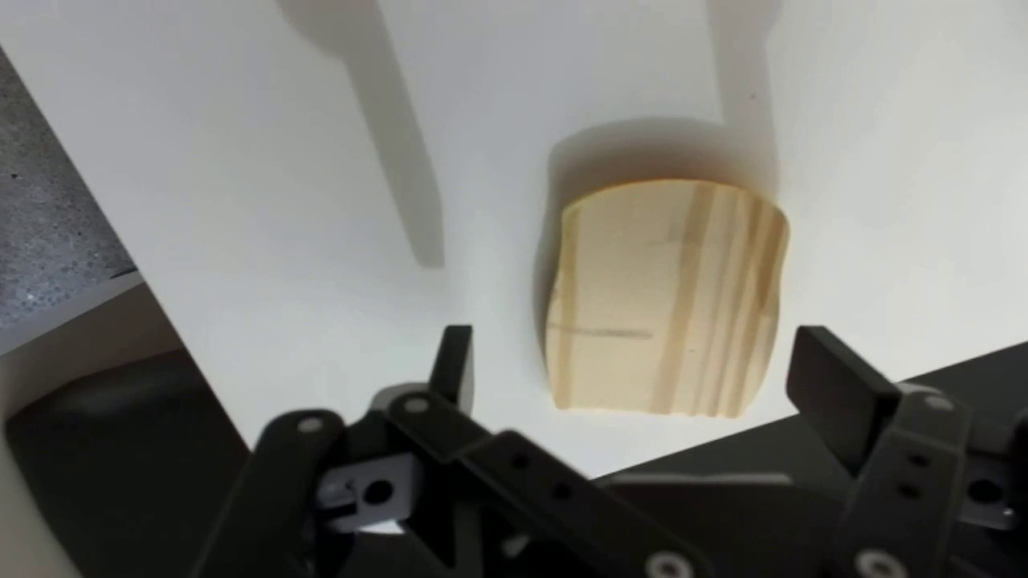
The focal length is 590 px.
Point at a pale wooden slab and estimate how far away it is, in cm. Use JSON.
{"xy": [666, 305], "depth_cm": 16.8}
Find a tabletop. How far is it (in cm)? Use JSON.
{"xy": [281, 201], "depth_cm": 15.7}
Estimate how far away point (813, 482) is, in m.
0.193
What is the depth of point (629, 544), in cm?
7.3
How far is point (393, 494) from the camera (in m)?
0.117
